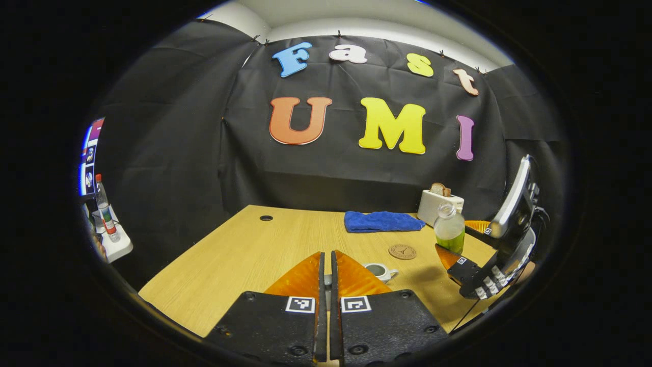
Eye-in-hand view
Who's closer to the camera, the spot at pixel (231, 98) or the spot at pixel (420, 268)?
the spot at pixel (420, 268)
Camera-to-spot at pixel (291, 168) range?
approximately 73.7 cm
From where this photo was taken, how far away is the spot at pixel (244, 180)?
approximately 75.0 cm
What's the range from the camera to the spot at pixel (346, 198)?
approximately 74.5 cm
How much extra depth does the spot at pixel (330, 148) have over the spot at pixel (276, 255)?
approximately 35.9 cm
